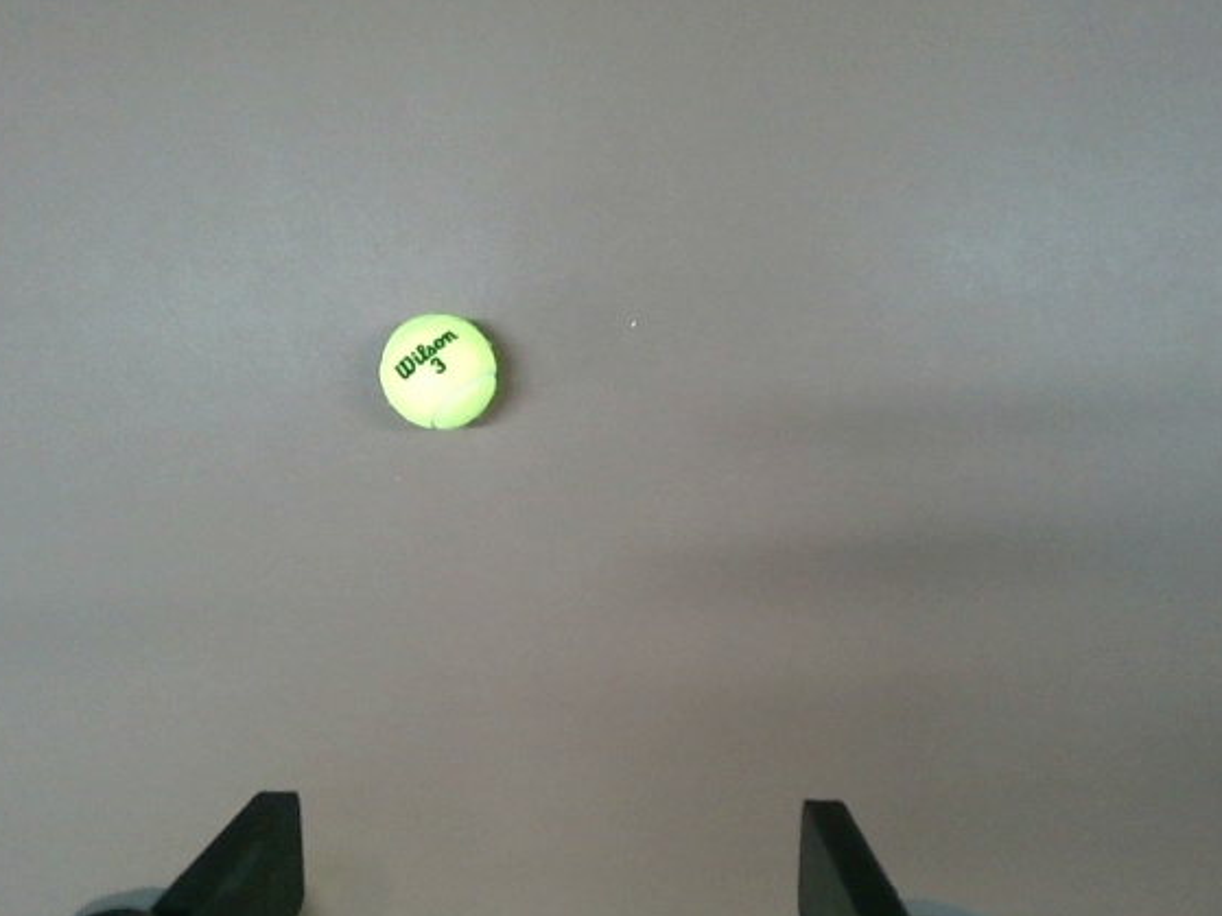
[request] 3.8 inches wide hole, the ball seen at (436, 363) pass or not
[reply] Yes
